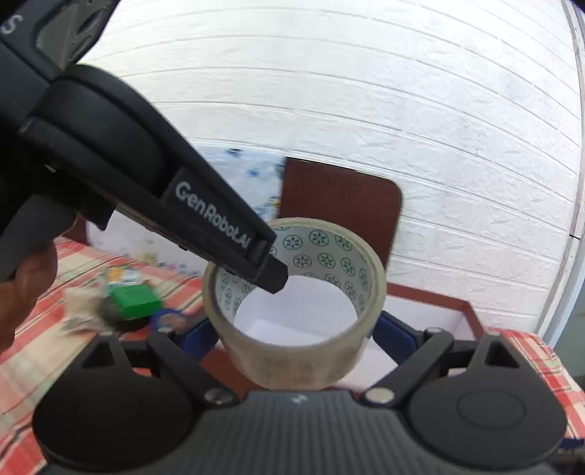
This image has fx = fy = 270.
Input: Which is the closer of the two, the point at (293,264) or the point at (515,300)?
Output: the point at (293,264)
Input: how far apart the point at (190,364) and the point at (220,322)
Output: around 3.1 centimeters
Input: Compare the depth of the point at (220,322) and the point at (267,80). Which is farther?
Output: the point at (267,80)
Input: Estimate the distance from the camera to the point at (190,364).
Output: around 6.8 centimeters
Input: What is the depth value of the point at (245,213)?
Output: around 8.5 centimeters
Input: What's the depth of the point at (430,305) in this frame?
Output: around 30.7 centimeters
